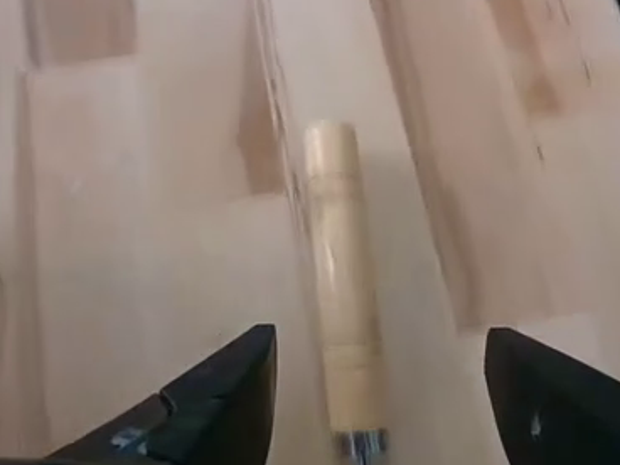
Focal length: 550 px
Relative to the jaws, the side-to-side position of the fork at (342, 322) is 0.7 centimetres to the left.
The forward offset of the fork at (342, 322) from the gripper's fingertips along the gripper's axis is 5.9 centimetres.
